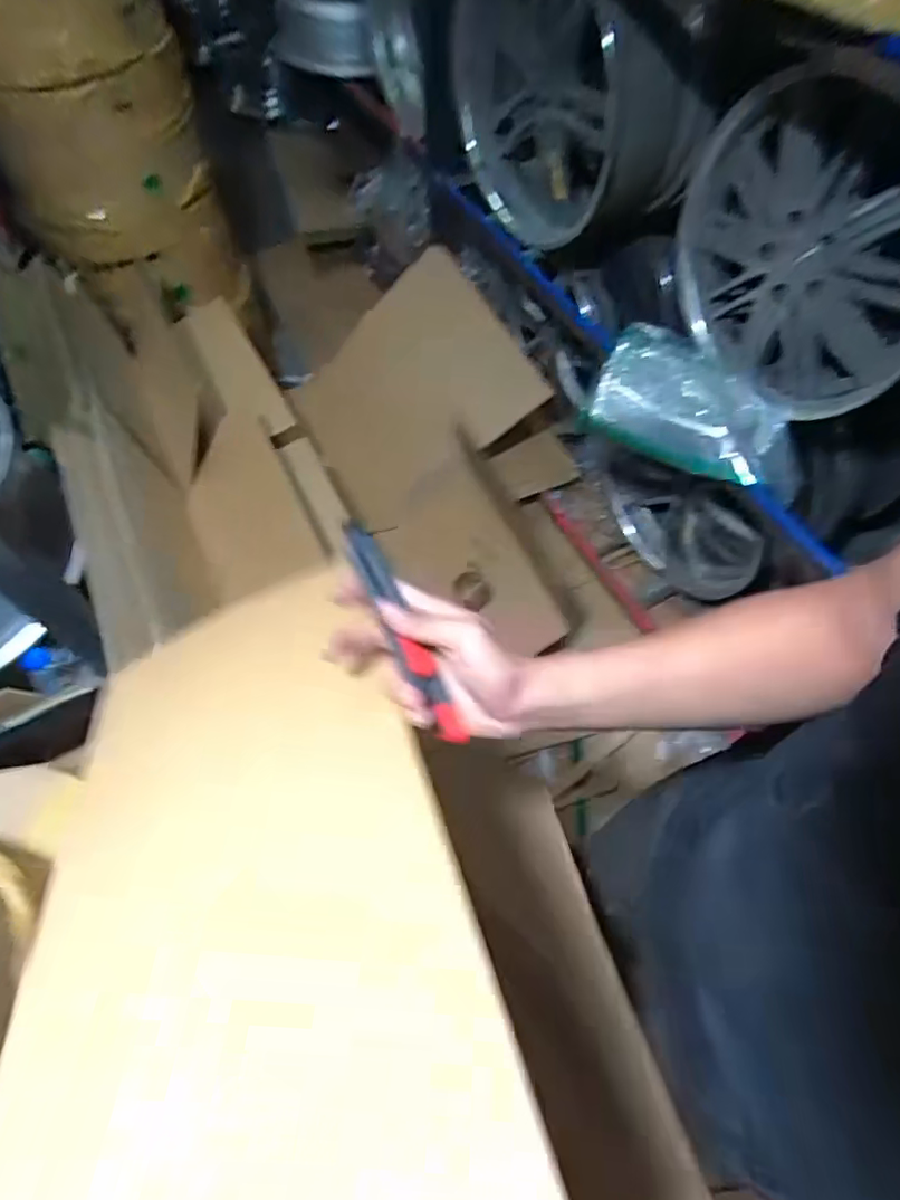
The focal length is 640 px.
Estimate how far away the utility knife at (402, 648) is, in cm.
44.4
